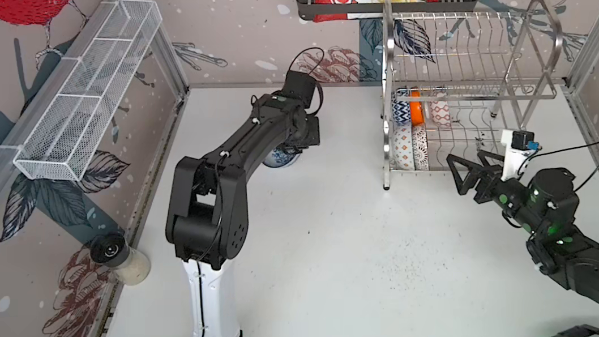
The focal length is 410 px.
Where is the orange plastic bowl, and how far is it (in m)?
(417, 115), 1.013 m
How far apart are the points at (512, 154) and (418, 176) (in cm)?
28.8
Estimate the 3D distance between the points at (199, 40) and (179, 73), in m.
0.139
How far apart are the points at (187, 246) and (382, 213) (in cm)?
51.2
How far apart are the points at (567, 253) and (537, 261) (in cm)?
5.3
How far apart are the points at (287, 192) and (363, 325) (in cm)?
35.4
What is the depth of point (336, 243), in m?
0.915
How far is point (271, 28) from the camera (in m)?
1.155
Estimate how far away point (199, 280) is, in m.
0.569
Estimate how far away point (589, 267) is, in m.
0.577
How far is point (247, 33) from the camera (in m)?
1.174
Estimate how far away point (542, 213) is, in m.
0.652
